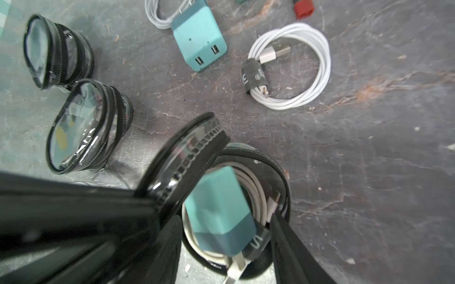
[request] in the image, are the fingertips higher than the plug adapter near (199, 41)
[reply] No.
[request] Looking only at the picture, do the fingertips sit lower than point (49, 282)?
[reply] No.
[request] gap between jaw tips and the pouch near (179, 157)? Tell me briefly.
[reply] The fingertips are 2.2 inches from the pouch near (179, 157).
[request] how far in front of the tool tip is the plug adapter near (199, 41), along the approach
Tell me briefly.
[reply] Estimated 4.0 inches.
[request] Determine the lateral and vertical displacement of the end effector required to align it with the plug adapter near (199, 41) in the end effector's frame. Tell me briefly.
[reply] Jog 0.9 inches to the left and 3.8 inches up.
